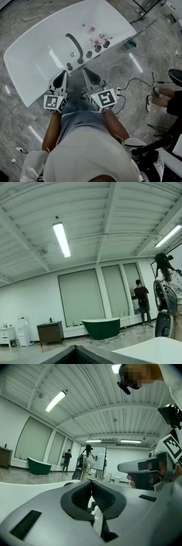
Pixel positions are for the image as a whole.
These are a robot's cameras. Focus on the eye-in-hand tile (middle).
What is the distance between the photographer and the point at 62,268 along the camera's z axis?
4.32 metres

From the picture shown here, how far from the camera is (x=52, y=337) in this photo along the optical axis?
2.98m

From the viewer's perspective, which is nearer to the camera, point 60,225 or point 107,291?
point 60,225

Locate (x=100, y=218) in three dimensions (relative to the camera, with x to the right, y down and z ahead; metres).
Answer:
(0.332, -1.663, 2.823)

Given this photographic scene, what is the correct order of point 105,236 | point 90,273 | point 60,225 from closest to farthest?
1. point 60,225
2. point 105,236
3. point 90,273

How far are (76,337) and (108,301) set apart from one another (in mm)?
2171

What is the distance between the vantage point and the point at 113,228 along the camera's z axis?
3.29 m

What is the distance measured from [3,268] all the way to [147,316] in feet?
22.36

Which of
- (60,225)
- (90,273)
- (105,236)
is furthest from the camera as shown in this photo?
(90,273)

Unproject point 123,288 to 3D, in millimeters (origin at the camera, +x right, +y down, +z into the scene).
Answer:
(1564, 701, 4463)

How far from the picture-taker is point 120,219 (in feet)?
9.74

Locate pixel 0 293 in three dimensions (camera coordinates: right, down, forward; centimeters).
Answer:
(-490.2, 86.8, 369.7)

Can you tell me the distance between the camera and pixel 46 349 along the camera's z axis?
8.103 feet

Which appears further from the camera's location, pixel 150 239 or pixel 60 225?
pixel 150 239

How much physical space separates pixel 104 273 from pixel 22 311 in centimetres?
445.5

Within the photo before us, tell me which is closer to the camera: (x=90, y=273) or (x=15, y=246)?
(x=15, y=246)

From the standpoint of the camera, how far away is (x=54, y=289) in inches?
160.54

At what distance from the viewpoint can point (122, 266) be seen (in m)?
4.77

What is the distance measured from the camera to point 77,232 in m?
3.13

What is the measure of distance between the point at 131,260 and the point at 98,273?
189.0 cm

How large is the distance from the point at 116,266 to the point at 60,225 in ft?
10.92

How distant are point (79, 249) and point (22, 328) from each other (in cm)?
428.3

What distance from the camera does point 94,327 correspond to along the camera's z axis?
2996 mm
